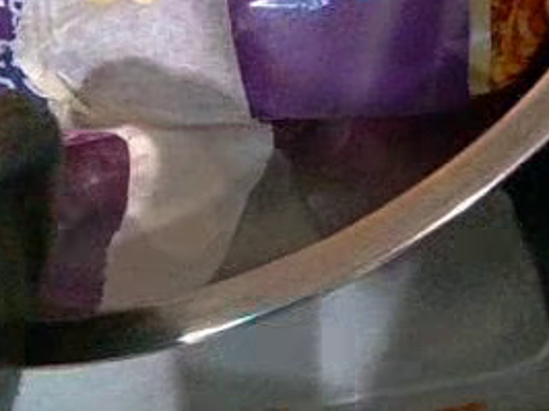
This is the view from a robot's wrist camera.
For this image, determine the depth of pixel (x=215, y=265). Give it in millimeters. Just the number. Answer: 107
So how far away from us is pixel (x=40, y=224) in this picture? Give it in millimeters. Just the number. Answer: 93
Checking: how far is pixel (x=455, y=366) from my camera right now? Give it in millimeters. Just the number. Answer: 102
depth of pixel (x=128, y=209)
Give it in millimeters. Just the number. Answer: 108
i need the depth for pixel (x=461, y=42)
Give it in millimeters. Just the number. Answer: 101
Where along the depth axis is pixel (x=197, y=259), counting from the camera? Give it in millimeters. Just the number. Answer: 108
